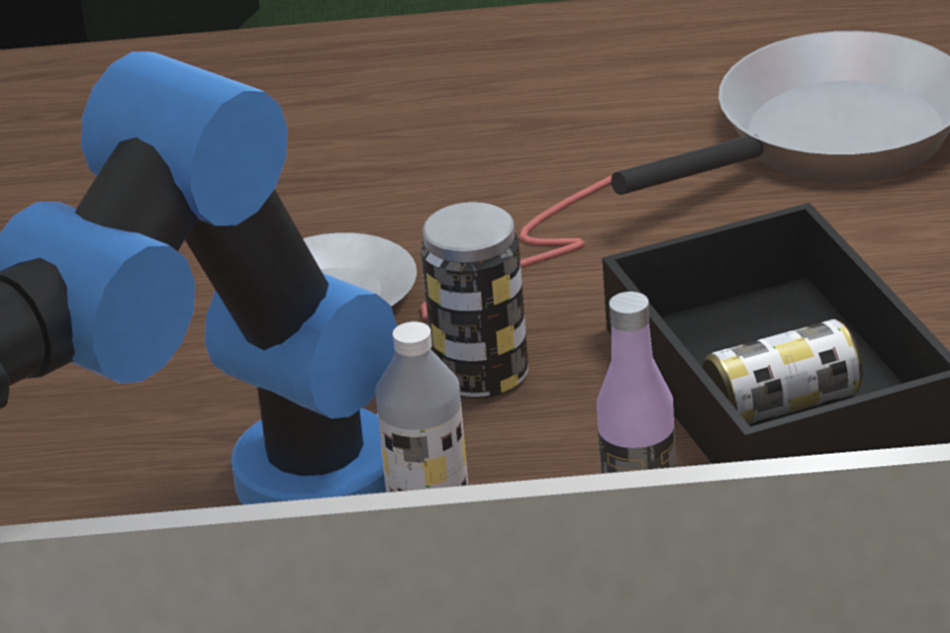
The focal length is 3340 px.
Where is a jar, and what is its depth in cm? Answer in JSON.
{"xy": [475, 297], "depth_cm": 282.2}
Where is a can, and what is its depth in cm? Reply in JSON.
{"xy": [788, 371], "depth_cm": 278.5}
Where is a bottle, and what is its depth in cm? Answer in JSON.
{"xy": [420, 416], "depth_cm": 266.1}
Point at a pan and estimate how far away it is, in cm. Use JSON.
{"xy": [823, 111], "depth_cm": 324.8}
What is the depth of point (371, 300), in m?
2.682
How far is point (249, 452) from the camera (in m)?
2.781
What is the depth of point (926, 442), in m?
2.756
